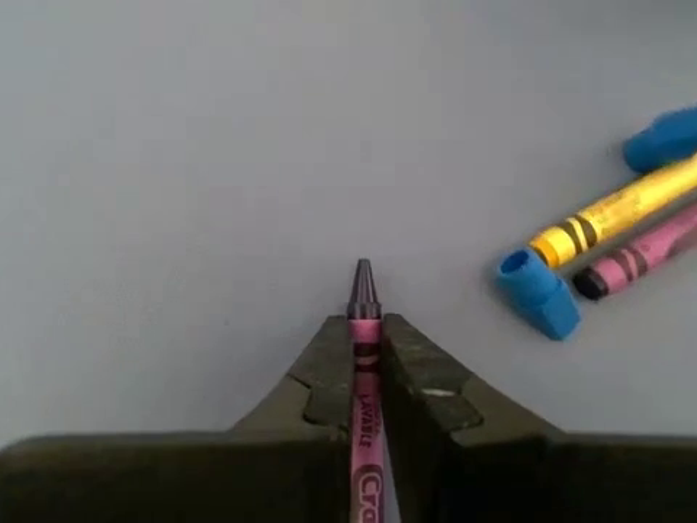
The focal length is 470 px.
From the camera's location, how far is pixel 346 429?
2.37 inches

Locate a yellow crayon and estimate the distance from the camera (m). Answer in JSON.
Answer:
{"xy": [658, 188], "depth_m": 0.117}

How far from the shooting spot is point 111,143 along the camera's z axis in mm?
111

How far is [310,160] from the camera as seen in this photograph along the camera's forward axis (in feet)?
0.381

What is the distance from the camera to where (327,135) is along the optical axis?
0.117 m

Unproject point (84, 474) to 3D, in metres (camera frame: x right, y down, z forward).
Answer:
(-0.020, 0.016, 0.034)

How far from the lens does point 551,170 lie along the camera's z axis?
0.123 metres

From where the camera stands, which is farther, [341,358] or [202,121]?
[202,121]

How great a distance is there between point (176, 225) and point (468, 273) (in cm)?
7.1

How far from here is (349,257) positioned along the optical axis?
11.4 centimetres

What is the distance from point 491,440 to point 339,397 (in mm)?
21

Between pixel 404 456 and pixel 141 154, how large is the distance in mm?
89

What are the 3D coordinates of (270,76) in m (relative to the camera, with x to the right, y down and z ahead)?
(-0.020, -0.047, 0.118)

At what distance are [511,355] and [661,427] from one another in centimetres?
4.1

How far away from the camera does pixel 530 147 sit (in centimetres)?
12.3

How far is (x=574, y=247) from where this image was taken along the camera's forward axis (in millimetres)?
113

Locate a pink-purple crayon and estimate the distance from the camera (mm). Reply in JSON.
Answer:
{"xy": [683, 227], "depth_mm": 117}

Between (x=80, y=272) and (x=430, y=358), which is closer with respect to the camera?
(x=430, y=358)
